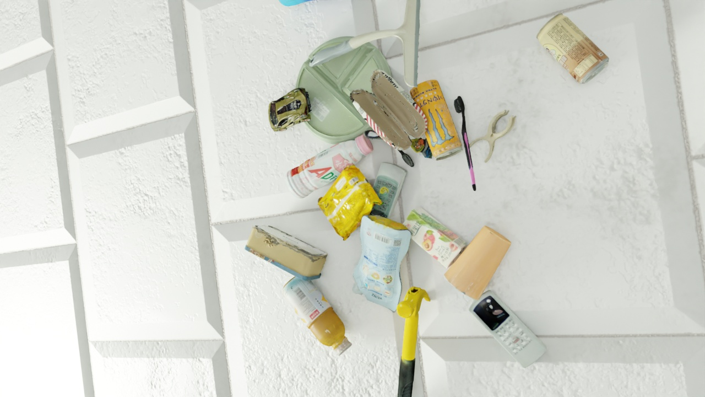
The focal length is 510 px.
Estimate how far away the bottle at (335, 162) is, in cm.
106.6
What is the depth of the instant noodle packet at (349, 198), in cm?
104.4
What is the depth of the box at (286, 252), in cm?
110.1
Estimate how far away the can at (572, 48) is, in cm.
85.8
